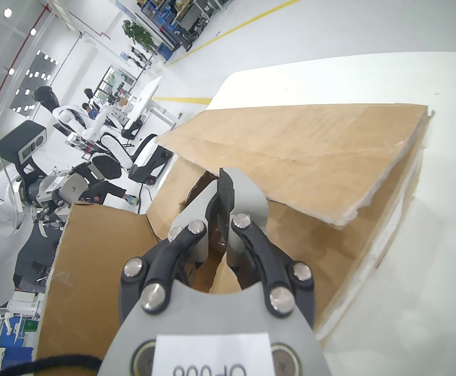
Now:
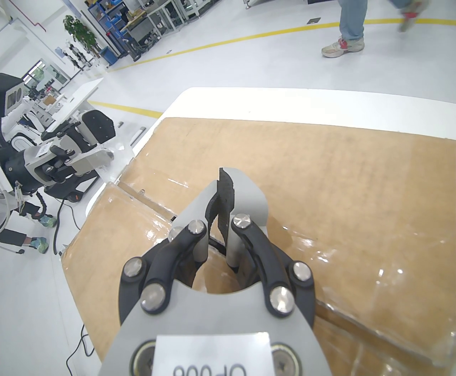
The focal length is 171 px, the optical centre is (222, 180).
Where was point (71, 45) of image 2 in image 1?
[132, 47]
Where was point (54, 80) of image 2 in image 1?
[124, 83]
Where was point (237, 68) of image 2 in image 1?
[287, 36]
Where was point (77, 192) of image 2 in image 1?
[151, 177]
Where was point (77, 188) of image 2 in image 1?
[151, 173]
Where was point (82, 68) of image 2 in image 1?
[144, 67]
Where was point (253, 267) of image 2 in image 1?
on the gripper
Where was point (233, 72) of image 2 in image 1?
[282, 42]
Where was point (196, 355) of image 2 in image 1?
on the gripper
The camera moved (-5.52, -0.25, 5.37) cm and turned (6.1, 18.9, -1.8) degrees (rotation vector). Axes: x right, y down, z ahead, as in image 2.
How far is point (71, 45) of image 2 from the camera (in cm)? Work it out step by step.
Same point in image 1: (132, 47)
Lens distortion: too large to triangulate
Estimated depth: about 437.0 cm
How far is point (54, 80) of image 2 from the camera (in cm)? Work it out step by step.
Same point in image 1: (124, 83)
Lens distortion: too large to triangulate
Estimated depth: about 452.0 cm
